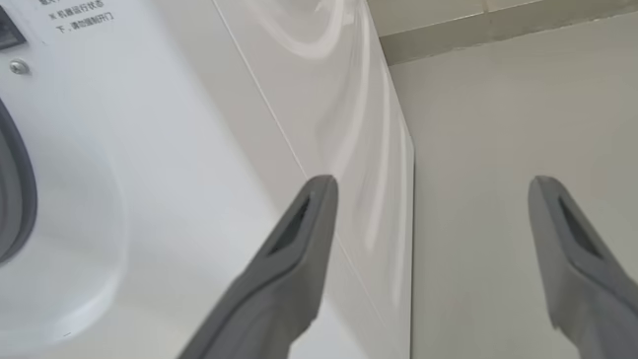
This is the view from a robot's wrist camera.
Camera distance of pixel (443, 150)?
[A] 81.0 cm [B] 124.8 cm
[A]
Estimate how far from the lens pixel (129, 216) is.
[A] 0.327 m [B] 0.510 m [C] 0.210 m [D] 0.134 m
[A]
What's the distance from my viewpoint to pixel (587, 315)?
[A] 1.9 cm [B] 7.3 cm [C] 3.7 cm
[B]
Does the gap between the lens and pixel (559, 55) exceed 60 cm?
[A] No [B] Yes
[B]
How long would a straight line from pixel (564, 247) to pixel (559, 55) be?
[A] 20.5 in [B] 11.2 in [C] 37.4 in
[C]
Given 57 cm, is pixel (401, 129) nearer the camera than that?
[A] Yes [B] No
[B]
